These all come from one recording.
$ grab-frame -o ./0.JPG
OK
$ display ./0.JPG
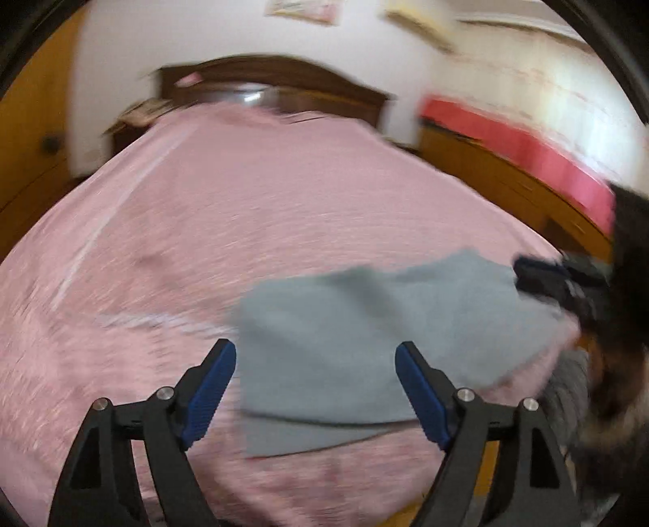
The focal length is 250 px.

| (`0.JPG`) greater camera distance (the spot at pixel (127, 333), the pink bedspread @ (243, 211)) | pink bedspread @ (243, 211) |
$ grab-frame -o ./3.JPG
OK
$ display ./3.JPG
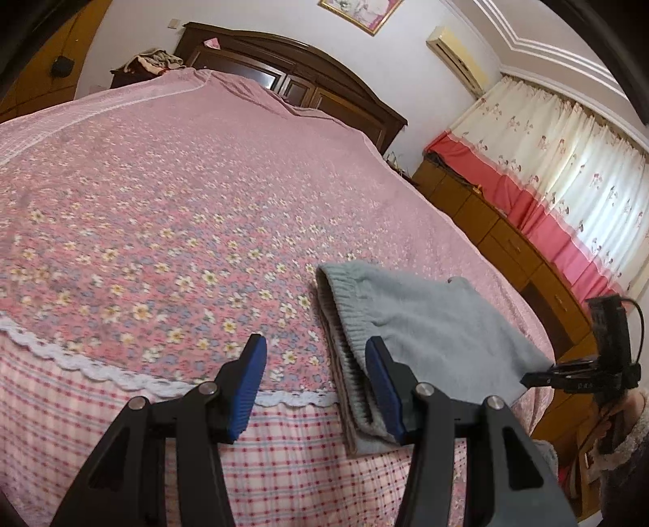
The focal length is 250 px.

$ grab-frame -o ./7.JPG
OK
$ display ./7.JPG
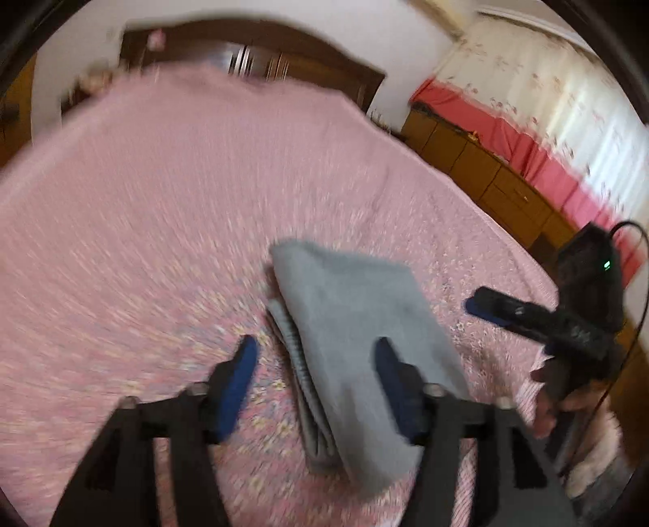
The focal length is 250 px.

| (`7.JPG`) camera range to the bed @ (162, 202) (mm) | 255 |
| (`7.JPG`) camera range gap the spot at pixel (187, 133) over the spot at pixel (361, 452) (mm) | 276 |
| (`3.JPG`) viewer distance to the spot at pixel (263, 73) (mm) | 1575 |
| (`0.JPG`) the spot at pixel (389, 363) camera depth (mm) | 220 |
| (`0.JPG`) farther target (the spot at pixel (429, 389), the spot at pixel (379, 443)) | spot at pixel (379, 443) |
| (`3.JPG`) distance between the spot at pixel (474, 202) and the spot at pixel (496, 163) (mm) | 690 |
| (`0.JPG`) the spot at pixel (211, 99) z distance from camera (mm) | 1636 |
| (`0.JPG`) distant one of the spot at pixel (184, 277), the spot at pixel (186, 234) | spot at pixel (186, 234) |
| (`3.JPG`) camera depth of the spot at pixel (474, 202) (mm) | 2110 |
